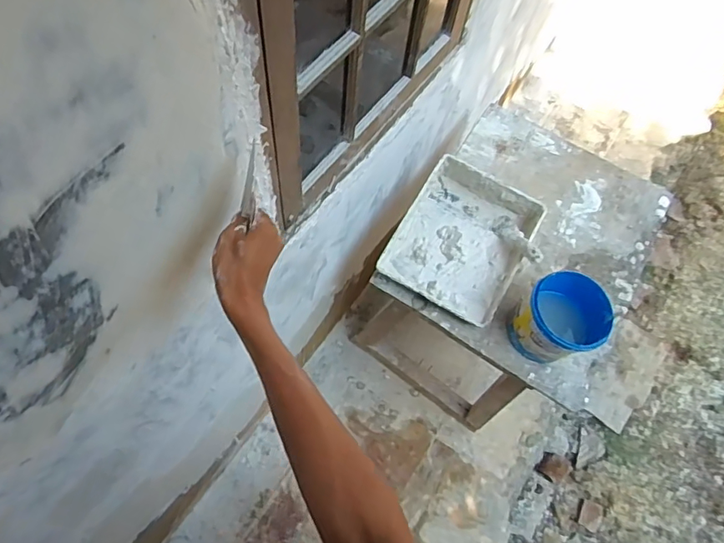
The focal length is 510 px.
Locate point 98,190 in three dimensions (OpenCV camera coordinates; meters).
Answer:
(-0.235, -0.072, 0.442)

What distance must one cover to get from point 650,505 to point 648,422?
27.5cm

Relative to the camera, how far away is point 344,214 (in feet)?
3.611

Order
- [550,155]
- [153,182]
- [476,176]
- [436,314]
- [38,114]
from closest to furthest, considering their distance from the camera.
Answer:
[38,114] → [153,182] → [436,314] → [476,176] → [550,155]

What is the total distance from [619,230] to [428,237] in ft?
1.734

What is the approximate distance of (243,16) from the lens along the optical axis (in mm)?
490

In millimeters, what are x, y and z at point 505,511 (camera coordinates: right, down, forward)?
(417, 699, 1494)

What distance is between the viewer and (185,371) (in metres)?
0.834

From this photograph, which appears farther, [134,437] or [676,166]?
[676,166]

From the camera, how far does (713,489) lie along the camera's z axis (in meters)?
1.751

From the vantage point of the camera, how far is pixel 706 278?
84.10 inches

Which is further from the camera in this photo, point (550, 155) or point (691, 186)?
point (691, 186)

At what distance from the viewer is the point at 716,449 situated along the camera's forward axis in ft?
5.982

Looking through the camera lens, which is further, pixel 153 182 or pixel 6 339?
pixel 153 182

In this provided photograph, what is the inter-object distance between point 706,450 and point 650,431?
21.2 centimetres

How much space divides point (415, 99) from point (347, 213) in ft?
0.928

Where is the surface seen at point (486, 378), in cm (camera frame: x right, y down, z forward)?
(40.5, 34.8, 167.4)

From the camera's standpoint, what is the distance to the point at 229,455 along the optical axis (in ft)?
4.716

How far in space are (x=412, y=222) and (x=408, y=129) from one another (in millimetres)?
213

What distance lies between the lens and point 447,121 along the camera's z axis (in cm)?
143.9

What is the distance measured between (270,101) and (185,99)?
0.515ft

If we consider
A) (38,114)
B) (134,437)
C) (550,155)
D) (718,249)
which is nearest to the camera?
(38,114)

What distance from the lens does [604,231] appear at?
1.338 metres
